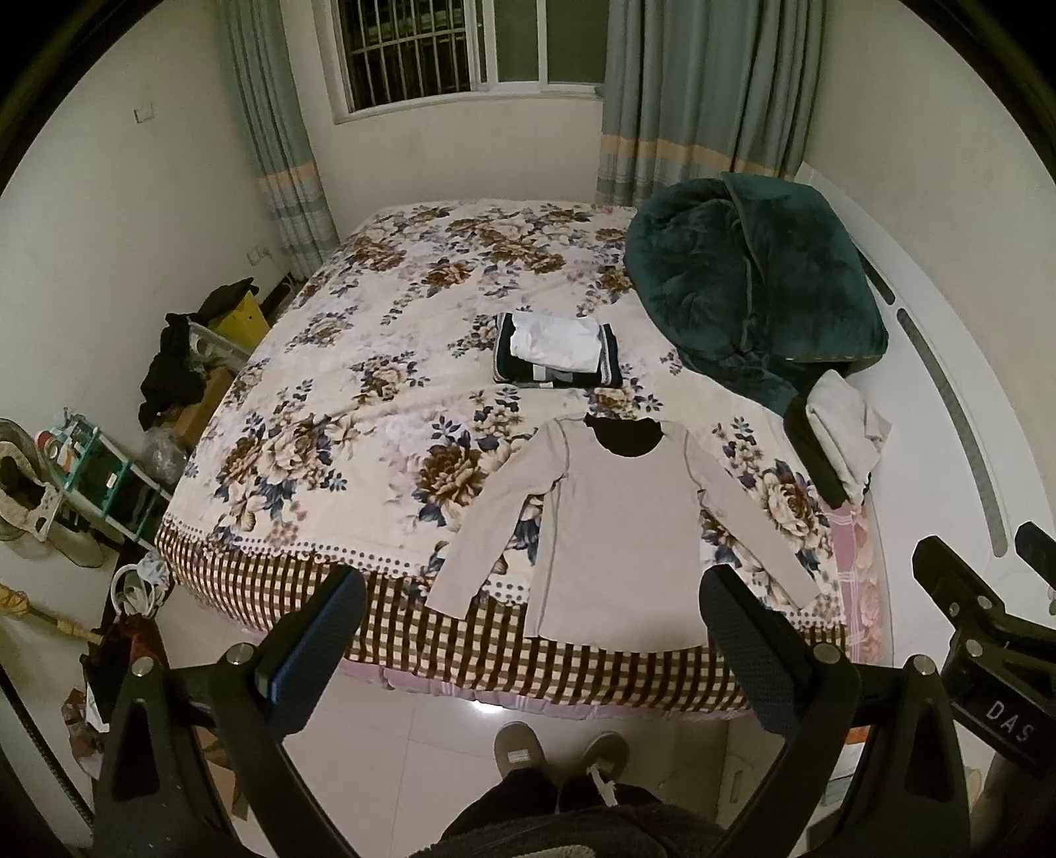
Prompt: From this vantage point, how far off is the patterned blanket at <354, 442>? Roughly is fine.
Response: In this image, the depth of the patterned blanket at <354, 442> is roughly 32 inches.

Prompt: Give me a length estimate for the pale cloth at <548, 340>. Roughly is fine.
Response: The physical length of the pale cloth at <548, 340> comes to roughly 8 inches.

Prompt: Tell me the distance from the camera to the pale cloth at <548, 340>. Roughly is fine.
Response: The pale cloth at <548, 340> lies at roughly 32 inches from the camera.

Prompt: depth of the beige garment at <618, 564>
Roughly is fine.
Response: The camera is separated from the beige garment at <618, 564> by 26 inches.

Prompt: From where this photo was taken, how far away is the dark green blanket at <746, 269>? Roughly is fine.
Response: The camera sees the dark green blanket at <746, 269> at a depth of 34 inches.

